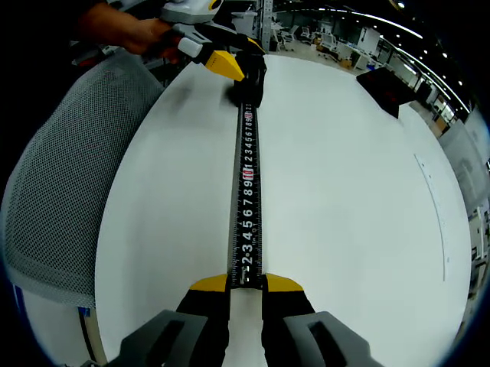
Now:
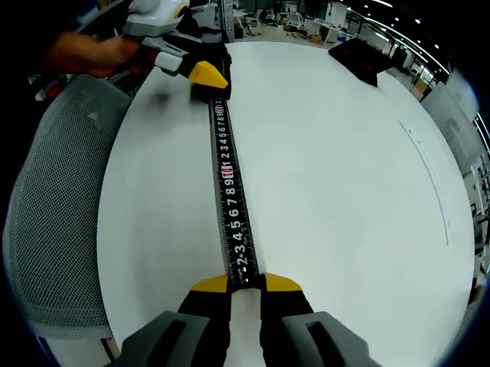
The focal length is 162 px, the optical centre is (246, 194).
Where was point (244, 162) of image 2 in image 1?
[265, 169]
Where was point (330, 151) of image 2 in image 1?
[346, 174]
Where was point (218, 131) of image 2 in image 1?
[245, 135]
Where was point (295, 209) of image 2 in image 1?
[305, 222]
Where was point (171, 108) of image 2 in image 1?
[202, 106]
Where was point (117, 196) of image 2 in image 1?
[133, 177]
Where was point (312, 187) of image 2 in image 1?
[324, 205]
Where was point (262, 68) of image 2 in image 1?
[293, 84]
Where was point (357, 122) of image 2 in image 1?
[376, 151]
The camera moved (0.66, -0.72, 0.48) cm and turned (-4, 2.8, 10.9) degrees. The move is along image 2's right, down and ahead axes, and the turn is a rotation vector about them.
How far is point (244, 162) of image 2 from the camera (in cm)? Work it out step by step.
Same point in image 1: (265, 169)
Lens distortion: small
Without the rotation = (265, 169) rotated by (4, -2.8, -10.9) degrees = (251, 155)
Disparity in x = 251 - 244 = 7 px, too small to triangulate
Depth ~ 16.4 cm
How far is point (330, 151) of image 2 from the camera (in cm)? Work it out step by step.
Same point in image 1: (346, 174)
Lens distortion: too large to triangulate
Depth ~ 16.7 cm
